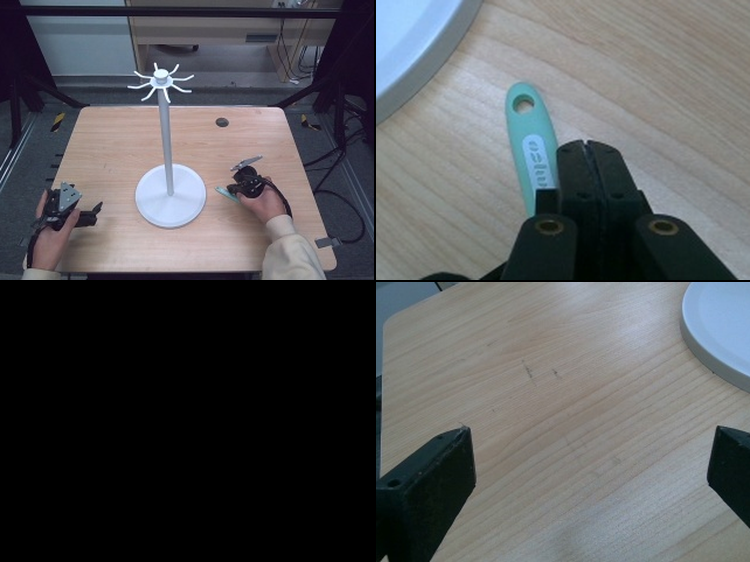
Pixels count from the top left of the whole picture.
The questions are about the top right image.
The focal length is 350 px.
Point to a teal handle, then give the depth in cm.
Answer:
(530,137), 11.5 cm

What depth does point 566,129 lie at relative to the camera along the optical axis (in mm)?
124

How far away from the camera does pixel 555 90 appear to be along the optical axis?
0.421 feet

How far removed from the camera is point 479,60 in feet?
0.44

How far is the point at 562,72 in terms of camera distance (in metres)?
0.13

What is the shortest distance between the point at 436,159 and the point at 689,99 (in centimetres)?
9.2

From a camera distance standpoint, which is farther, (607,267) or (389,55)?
(389,55)

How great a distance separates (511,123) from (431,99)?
1.34 inches

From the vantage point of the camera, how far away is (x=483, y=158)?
0.402 feet

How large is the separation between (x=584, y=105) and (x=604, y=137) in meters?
0.01

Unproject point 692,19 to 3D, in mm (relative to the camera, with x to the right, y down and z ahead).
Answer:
(49, -45, 133)

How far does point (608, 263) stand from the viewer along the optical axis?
7.7 centimetres

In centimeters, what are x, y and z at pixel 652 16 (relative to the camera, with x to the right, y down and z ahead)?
(3.4, -4.7, 13.5)

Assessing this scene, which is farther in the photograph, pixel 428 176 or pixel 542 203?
pixel 428 176

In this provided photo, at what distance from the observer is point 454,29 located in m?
0.13

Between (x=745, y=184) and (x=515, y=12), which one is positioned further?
(x=515, y=12)

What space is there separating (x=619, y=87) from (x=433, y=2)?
77 millimetres

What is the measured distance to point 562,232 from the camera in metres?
0.07
